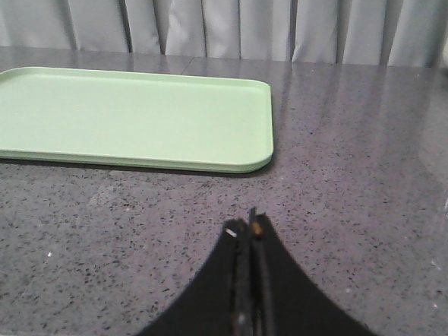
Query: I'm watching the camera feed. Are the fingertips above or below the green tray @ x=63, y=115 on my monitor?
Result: Below
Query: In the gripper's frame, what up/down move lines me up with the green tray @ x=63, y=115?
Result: Down 4.6cm
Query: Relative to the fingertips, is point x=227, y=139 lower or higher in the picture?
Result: Higher
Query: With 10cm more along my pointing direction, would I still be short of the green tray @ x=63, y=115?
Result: Yes
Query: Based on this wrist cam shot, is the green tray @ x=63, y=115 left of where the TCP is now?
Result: Yes
